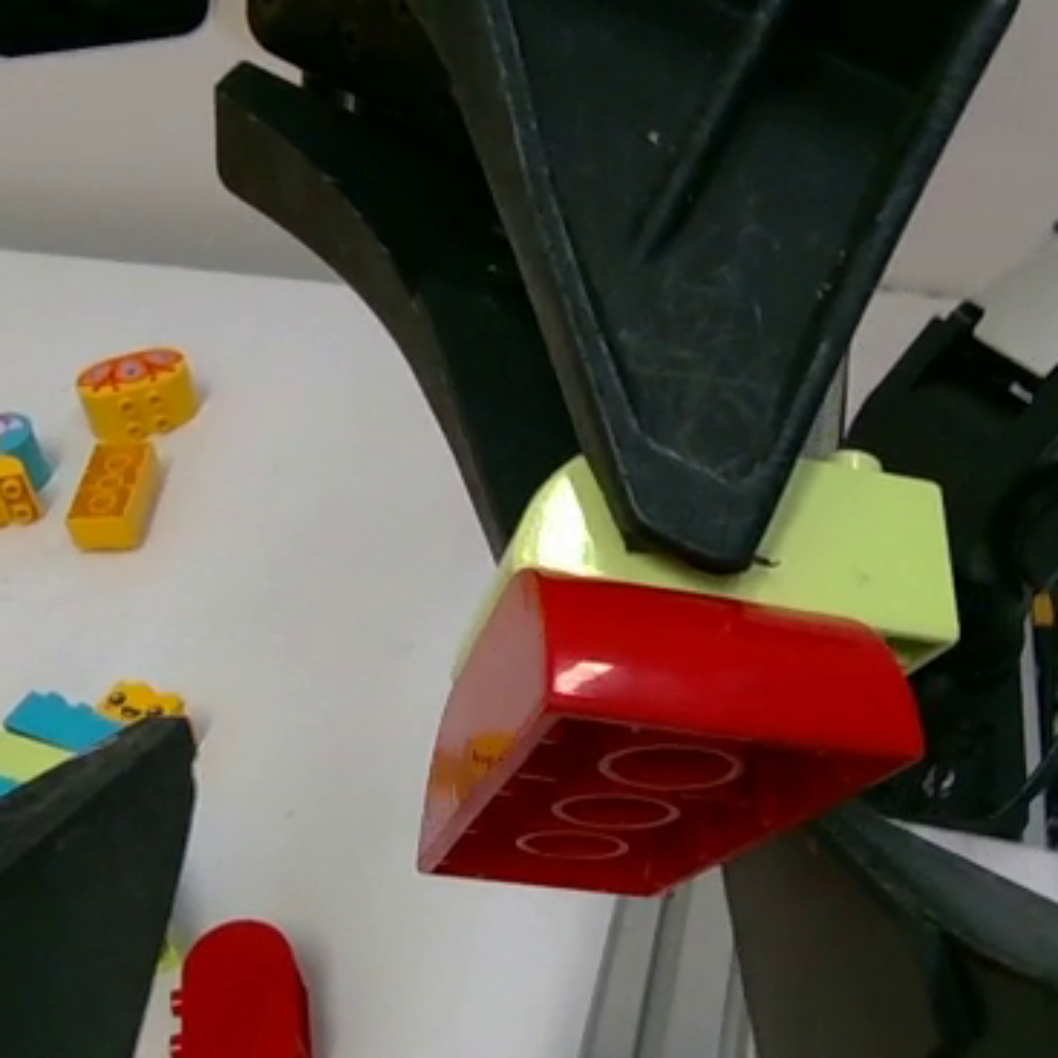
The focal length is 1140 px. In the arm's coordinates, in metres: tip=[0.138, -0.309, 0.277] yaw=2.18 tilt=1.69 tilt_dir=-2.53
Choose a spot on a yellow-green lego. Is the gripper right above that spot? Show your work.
Yellow-green lego: at (854, 549)
Spot straight below the gripper: below the picture
Error right in the picture ≈ 0.045 m
Error up in the picture ≈ -0.007 m, after correcting for the viewing angle (in raw pixels, the point is above the landing spot)
Picture right, in the arm's axes = (cos(yaw), sin(yaw)) = (cos(2.18), sin(2.18)) = (-0.572, 0.820)
Picture up, in the arm's axes = (-sin(yaw), cos(yaw)) = (-0.820, -0.572)
Move = error right × picture right + error up × picture up = 0.045 × (-0.572, 0.820) + (-0.007) × (-0.820, -0.572) = (-0.020, 0.041) m
New position = tip + move = (0.138, -0.309) + (-0.020, 0.041) = (0.118, -0.268) m
Length of the move = √((-0.020)² + 0.041²) = 0.046 m
Lined up (within 0.02 m)? 0.046 ≥ 0.02, so no
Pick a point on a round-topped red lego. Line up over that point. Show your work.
Round-topped red lego: at (240, 1004)
Spot straight below the gripper: below the picture
Error right in the picture ≈ -0.089 m
Error up in the picture ≈ 0.088 m
Picture right, in the arm's axes = (cos(yaw), sin(yaw)) = (cos(2.18), sin(2.18)) = (-0.572, 0.820)
Picture up, in the arm's axes = (-sin(yaw), cos(yaw)) = (-0.820, -0.572)
Move = error right × picture right + error up × picture up = -0.089 × (-0.572, 0.820) + 0.088 × (-0.820, -0.572) = (-0.021, -0.123) m
New position = tip + move = (0.138, -0.309) + (-0.021, -0.123) = (0.117, -0.432) m
Length of the move = √((-0.021)² + (-0.123)²) = 0.125 m
Already lined up (within 0.02 m)? 0.125 ≥ 0.02, so no
